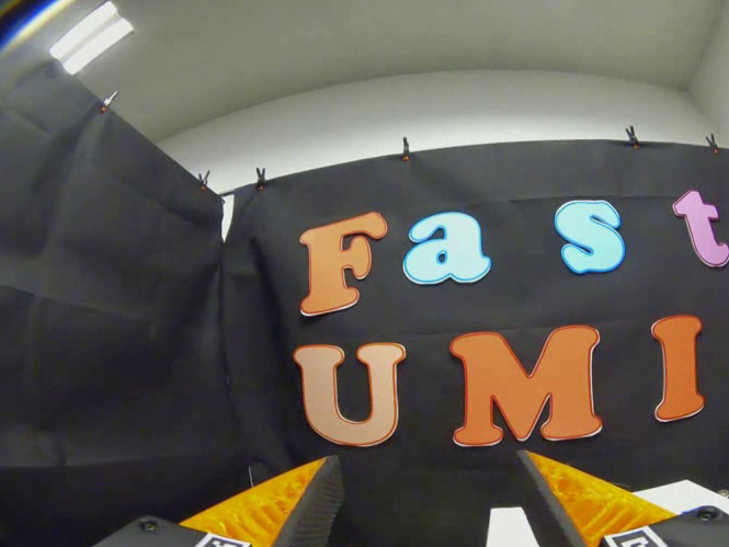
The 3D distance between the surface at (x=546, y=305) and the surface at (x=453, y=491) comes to 57.5 centimetres.
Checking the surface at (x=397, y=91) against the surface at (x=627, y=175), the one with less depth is the surface at (x=627, y=175).
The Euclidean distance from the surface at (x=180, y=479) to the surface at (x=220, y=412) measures 27.6 centimetres.
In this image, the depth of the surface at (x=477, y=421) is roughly 71.0 centimetres.
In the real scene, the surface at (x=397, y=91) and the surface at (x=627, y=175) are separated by 161.2 centimetres, point to point.
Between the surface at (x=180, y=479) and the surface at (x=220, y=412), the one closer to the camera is the surface at (x=180, y=479).
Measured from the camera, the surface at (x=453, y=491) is 68.0 centimetres away.
